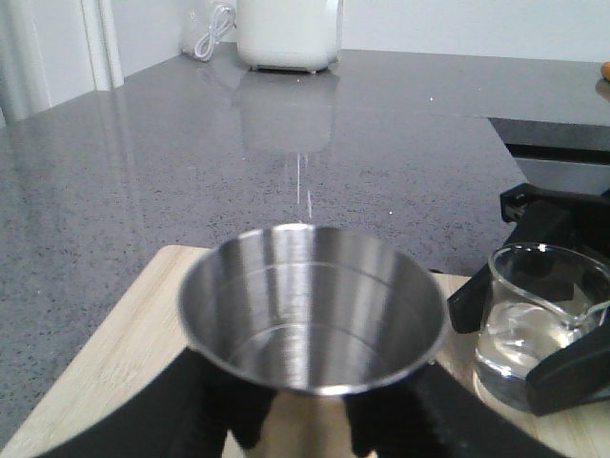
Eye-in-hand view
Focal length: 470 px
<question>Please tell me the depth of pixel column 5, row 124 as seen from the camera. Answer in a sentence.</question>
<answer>From where the picture was taken, pixel column 5, row 124 is about 598 mm away.</answer>
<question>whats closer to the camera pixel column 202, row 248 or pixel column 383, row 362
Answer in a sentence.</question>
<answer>Between pixel column 383, row 362 and pixel column 202, row 248, the nearer to the camera turns out to be pixel column 383, row 362.</answer>
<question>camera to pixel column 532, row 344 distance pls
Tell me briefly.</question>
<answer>The camera depth at pixel column 532, row 344 is 188 mm.</answer>
